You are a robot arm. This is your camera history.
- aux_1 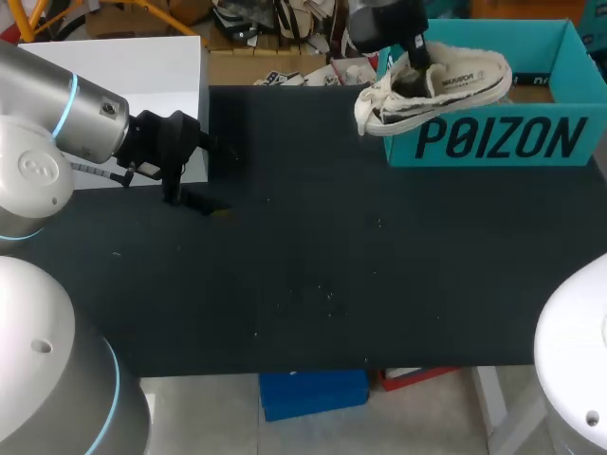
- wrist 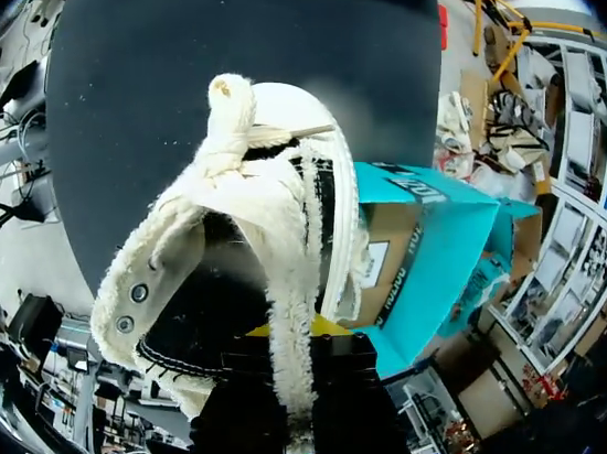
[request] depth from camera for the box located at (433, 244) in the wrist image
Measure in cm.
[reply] approximately 37.2 centimeters
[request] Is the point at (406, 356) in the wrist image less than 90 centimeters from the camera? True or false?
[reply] true
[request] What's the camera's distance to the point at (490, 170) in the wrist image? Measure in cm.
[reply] approximately 109.8 centimeters
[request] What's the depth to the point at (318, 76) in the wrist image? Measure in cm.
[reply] approximately 27.0 centimeters
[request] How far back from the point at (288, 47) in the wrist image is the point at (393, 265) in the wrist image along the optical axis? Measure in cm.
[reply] approximately 21.0 centimeters
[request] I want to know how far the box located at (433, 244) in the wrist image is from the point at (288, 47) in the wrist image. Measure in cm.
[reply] approximately 39.1 centimeters
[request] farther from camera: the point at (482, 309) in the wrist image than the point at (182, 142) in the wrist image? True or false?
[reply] true
